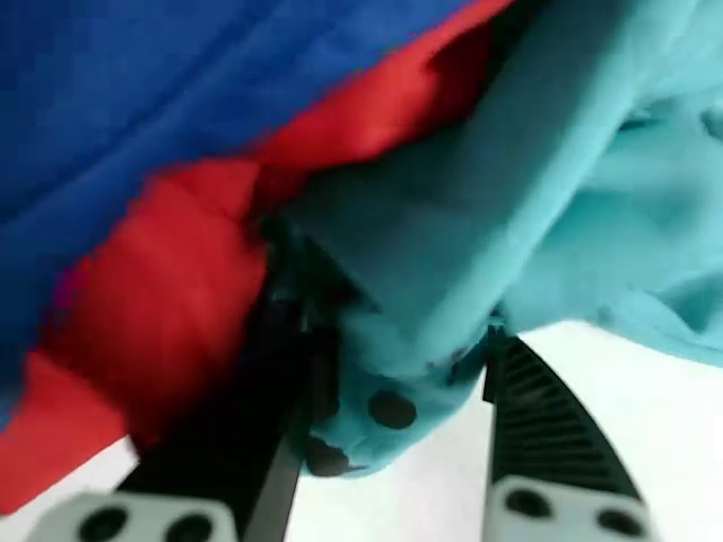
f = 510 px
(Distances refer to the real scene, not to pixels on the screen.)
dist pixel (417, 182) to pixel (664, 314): 0.093 m
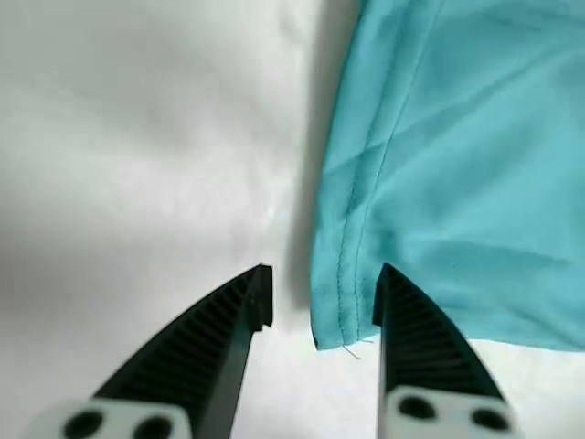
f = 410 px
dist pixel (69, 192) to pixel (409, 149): 0.126 m
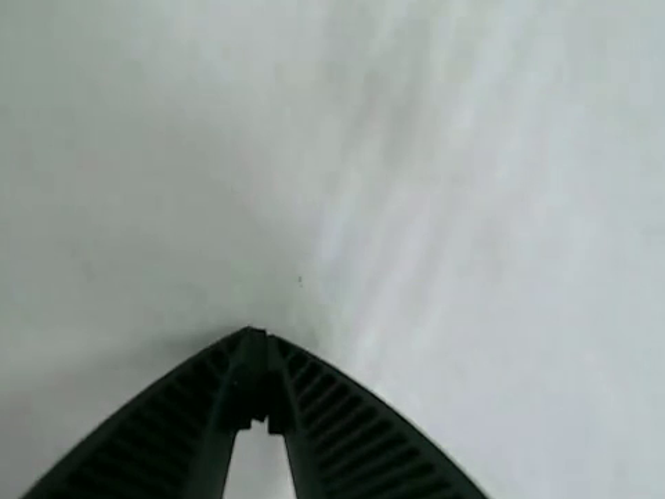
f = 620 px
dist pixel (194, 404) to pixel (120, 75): 0.062 m
